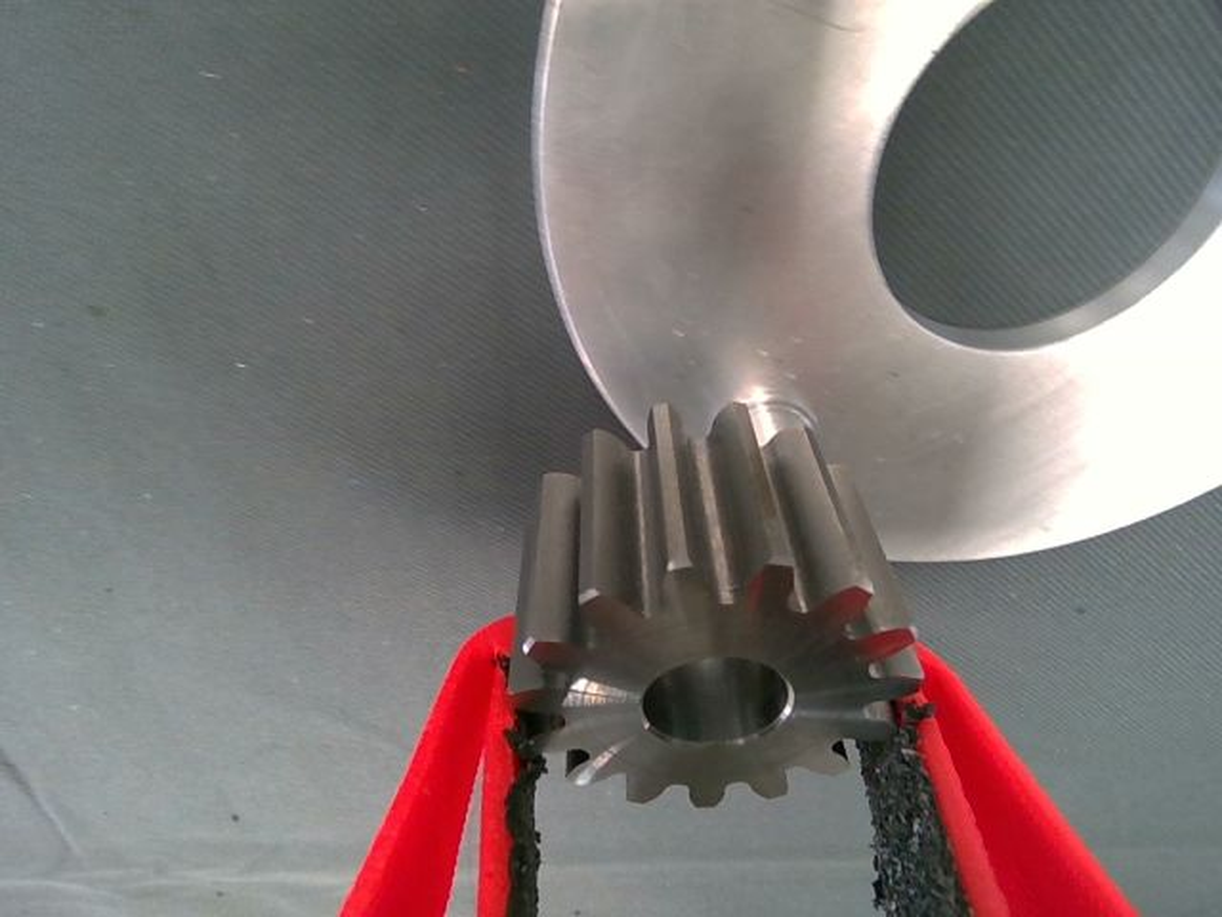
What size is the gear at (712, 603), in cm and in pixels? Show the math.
Actual size ≈ 4.0 cm
Opposite edges: (511, 684), (876, 538)
Apparent size = √((876 - 511)² + (684 - 538)²) = 393 px
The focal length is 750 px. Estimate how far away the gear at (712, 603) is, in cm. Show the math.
Depth = focal length · actual size / apparent size = 750 · 4.0 / 393 = 7.6 cm
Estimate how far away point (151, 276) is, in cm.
10.5
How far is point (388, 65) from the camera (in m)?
0.091
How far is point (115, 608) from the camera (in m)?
0.145
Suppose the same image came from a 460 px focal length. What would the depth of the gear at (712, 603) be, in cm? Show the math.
Depth = focal length · actual size / apparent size = 460 · 4.0 / 393 = 4.7 cm
